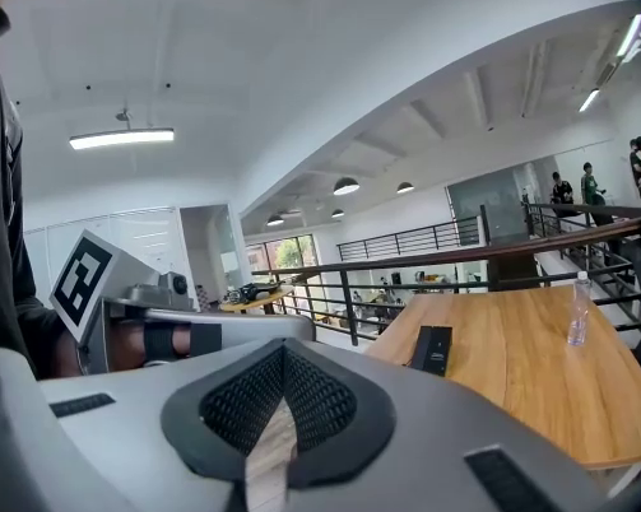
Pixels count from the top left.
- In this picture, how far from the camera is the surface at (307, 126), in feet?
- 5.9 ft, roughly.
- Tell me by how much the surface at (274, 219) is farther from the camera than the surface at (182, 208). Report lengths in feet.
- The surface at (274, 219) is farther by 10.1 ft.
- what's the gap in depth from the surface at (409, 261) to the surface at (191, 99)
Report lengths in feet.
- Something like 1.4 ft.
